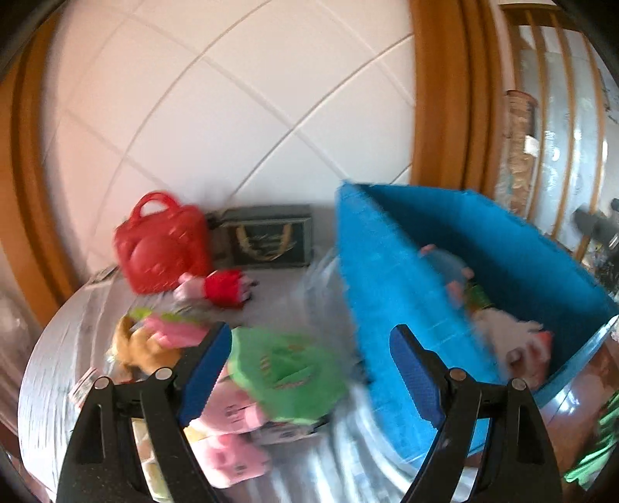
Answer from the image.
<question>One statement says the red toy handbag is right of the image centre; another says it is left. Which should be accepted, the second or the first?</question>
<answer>the second</answer>
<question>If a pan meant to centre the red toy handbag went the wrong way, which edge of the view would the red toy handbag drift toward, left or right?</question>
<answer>left</answer>
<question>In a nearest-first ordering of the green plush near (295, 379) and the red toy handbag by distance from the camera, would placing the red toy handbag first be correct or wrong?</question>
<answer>wrong</answer>
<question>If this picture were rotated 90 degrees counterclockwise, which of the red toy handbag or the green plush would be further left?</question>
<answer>the red toy handbag</answer>
